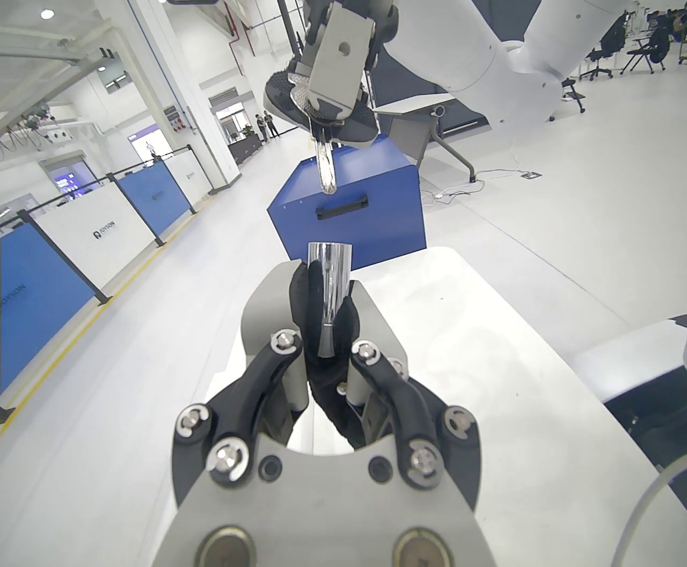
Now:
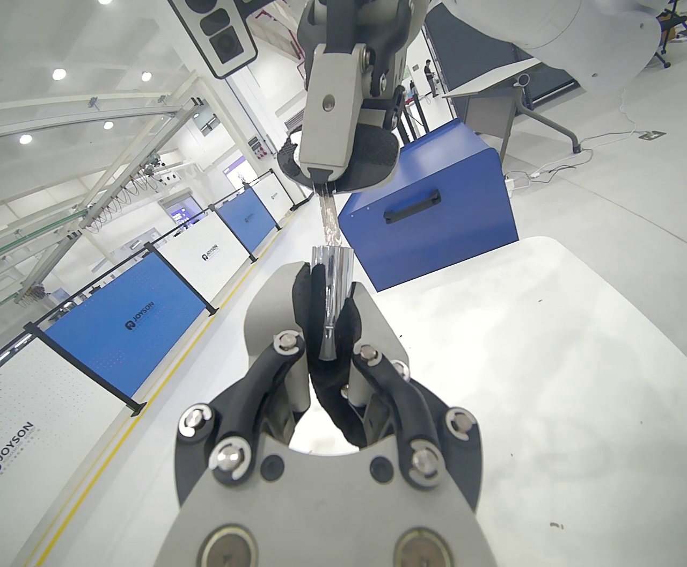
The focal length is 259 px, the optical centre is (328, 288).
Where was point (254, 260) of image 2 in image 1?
[161, 244]
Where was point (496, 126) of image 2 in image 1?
[413, 148]
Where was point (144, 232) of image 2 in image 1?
[16, 197]
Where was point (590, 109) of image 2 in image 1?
[486, 147]
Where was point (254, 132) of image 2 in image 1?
[172, 101]
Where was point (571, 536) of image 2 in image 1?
hidden
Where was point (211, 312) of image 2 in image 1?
[102, 301]
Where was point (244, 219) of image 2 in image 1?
[151, 196]
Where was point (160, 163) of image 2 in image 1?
[48, 116]
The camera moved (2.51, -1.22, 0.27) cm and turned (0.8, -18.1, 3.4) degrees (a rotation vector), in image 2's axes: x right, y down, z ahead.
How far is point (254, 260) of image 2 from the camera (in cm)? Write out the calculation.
In image 1: (161, 244)
Lens distortion: small
Without the rotation = (161, 244) rotated by (-0.8, 18.1, -3.4) degrees = (258, 260)
Shift in x = 258 - 254 = 4 px, too small to triangulate
Estimated depth ≈ 482.6 cm
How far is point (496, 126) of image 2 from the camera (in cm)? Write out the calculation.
In image 1: (413, 148)
Lens distortion: too large to triangulate
Estimated depth ≈ 212.6 cm
